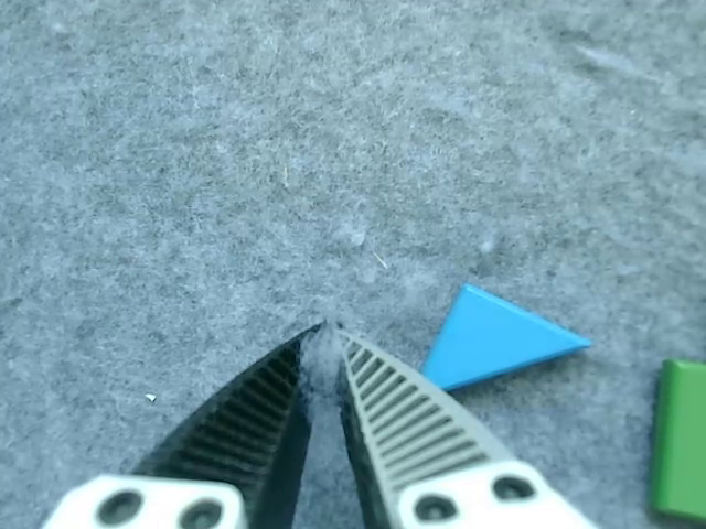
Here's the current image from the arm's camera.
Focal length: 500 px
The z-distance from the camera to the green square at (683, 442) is 4.5 in.
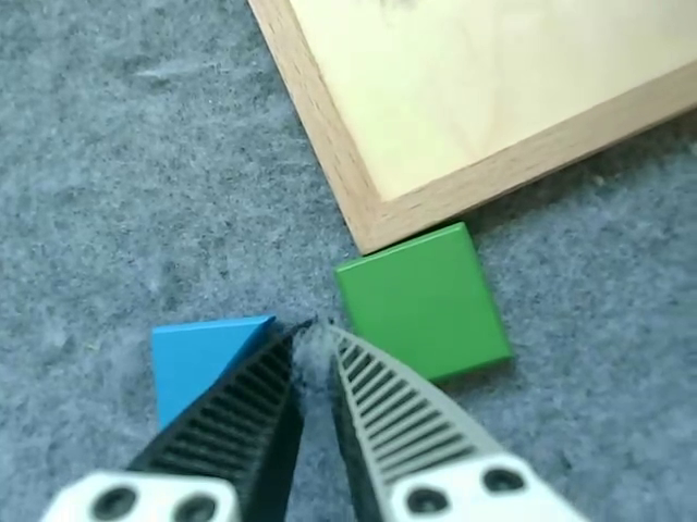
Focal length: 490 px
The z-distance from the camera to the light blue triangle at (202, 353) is 5.1 in.
